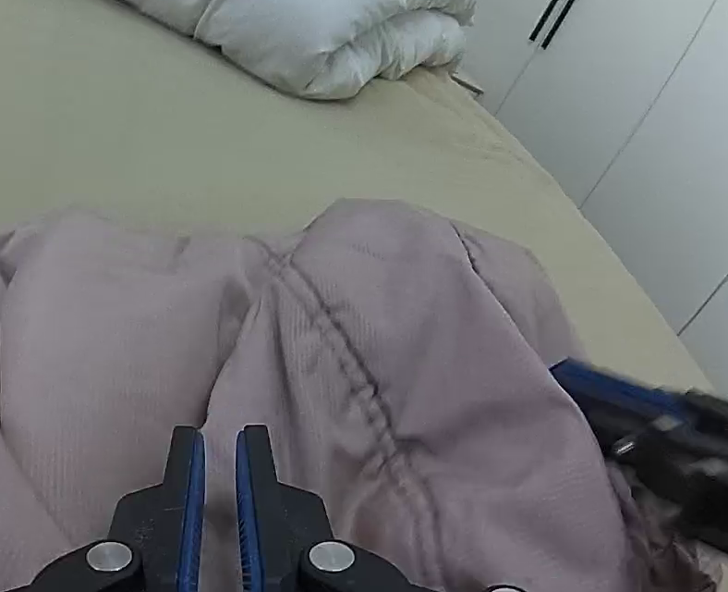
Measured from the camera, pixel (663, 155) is 154.1 centimeters away.
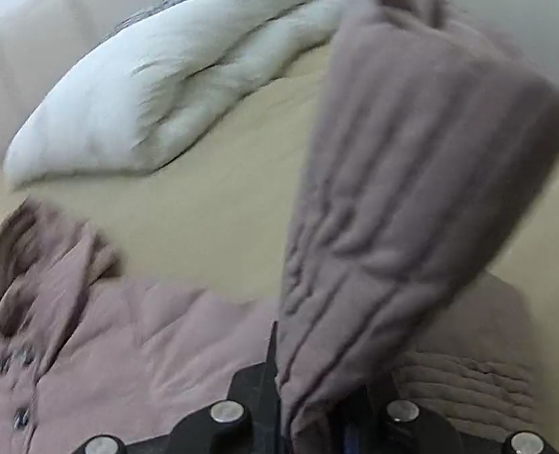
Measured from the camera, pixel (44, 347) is 32.5 centimeters away.
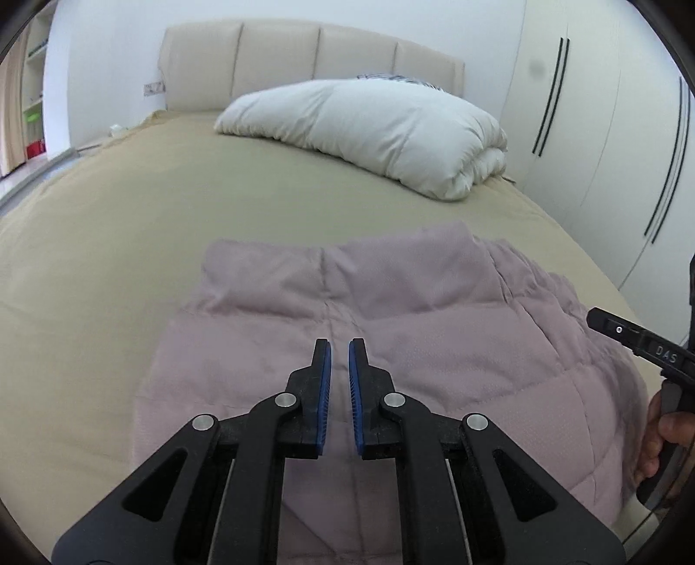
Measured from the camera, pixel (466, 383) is 14.2 centimeters away.
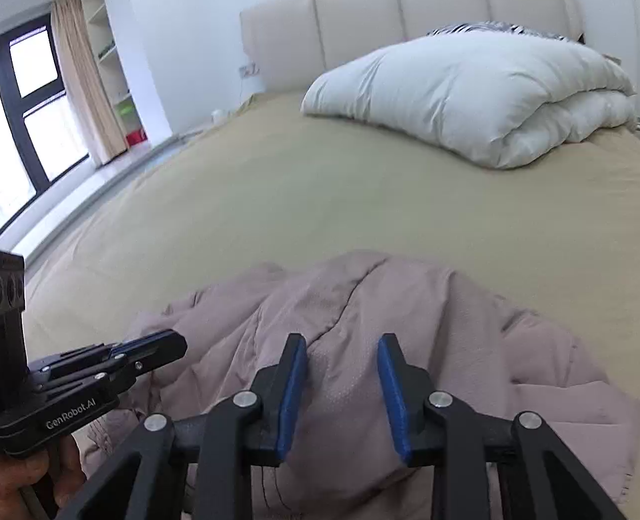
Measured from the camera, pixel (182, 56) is 150.7 centimeters away.
